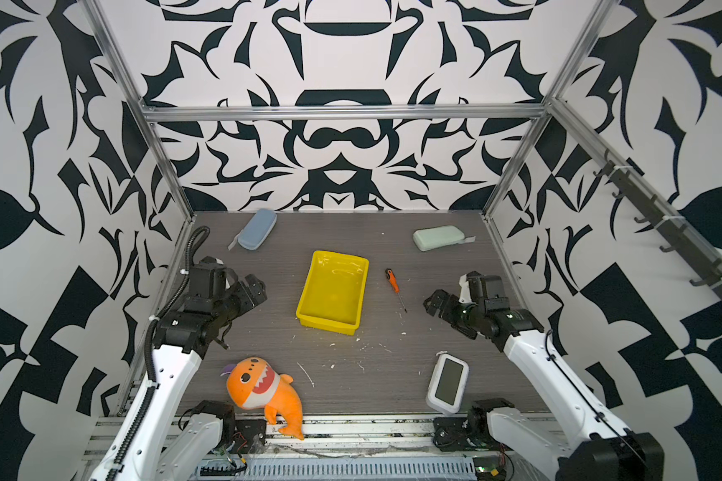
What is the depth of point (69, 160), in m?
0.704
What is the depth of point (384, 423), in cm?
78.3
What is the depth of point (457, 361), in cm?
82.7
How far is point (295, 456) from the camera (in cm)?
72.9
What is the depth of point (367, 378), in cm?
84.7
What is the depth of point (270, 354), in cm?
88.4
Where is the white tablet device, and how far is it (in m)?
(449, 376), 0.803 m
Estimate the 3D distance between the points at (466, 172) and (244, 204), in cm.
84.9
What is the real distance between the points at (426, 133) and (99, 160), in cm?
94.0
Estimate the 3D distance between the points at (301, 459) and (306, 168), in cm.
87.1
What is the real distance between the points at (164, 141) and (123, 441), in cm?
91.0
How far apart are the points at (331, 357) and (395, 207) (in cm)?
66.2
